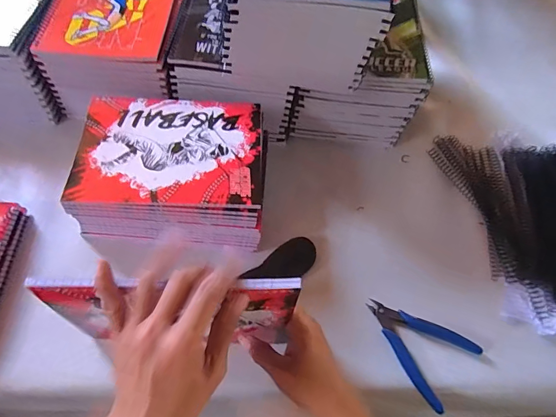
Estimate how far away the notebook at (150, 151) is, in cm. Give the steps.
Endpoints: (75, 155), (263, 162)
Actual size: about 21.1 cm
Apparent size = sqrt((263 - 75)^2 + (162 - 155)^2) = 188 px
Focal length: about 380 px
Distance from the camera = focal length * actual size / apparent size = 380 * 21.1 / 188 = 42.6 cm
